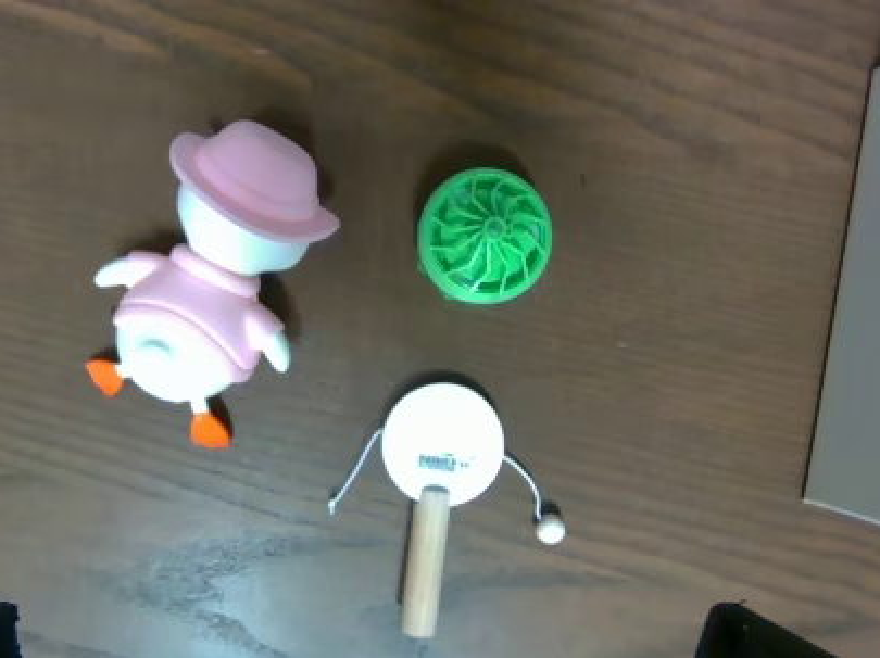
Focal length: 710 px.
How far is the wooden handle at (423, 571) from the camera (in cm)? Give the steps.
Physical size ≈ 5.9 cm
Endpoints: (416, 637), (433, 488)
Size in pixels = √((433 − 416)² + (637 − 488)²) = 150 px
Distance = focal length × physical size ÷ size in pixels = 710 × 5.9 ÷ 150 = 27.9 cm
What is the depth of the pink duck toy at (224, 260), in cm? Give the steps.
Physical size ≈ 10.3 cm
Endpoints: (151, 394), (290, 141)
Size in pixels = √((290 − 151)² + (394 − 141)²) = 289 px
Distance = focal length × physical size ÷ size in pixels = 710 × 10.3 ÷ 289 = 25.3 cm
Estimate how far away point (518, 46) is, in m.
0.292
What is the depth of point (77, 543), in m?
0.294
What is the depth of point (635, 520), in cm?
30.2
